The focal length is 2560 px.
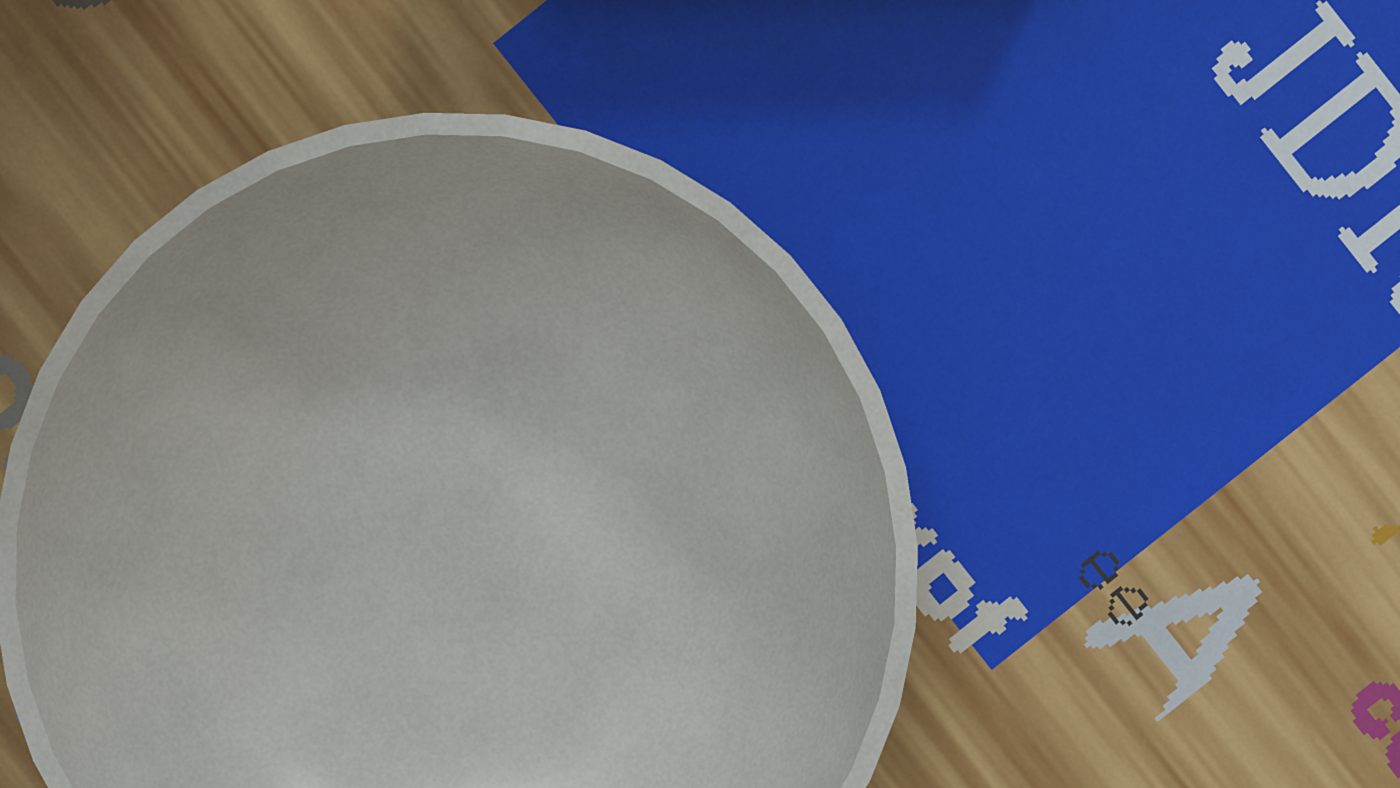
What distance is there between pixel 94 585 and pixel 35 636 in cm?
1.5

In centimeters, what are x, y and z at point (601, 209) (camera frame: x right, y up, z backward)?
(-1.4, 2.7, -37.0)

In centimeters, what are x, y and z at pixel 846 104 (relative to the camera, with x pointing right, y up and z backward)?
(2.2, 4.4, -39.0)

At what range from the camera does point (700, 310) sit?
37.6 cm

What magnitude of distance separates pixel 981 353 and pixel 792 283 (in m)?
0.05

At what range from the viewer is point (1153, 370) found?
392 mm

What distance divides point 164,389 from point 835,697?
4.25 inches

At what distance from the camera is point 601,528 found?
1.274 feet

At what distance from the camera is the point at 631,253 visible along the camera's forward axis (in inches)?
14.77

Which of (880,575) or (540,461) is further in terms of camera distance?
(540,461)

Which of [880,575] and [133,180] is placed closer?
[880,575]

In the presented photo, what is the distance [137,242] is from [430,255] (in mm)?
45

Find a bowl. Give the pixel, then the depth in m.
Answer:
[456, 487], 0.388 m

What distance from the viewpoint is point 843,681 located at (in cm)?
36.9

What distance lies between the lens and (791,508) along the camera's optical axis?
14.93 inches

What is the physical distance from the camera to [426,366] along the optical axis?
388mm

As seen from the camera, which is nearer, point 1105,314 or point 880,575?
point 880,575

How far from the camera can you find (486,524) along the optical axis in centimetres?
38.8
